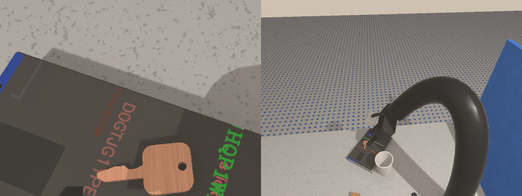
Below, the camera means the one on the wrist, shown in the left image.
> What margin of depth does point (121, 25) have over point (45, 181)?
55 millimetres
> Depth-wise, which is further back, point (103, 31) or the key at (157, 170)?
Point (103, 31)
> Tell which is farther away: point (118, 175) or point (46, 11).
Point (46, 11)
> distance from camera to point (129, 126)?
169 millimetres
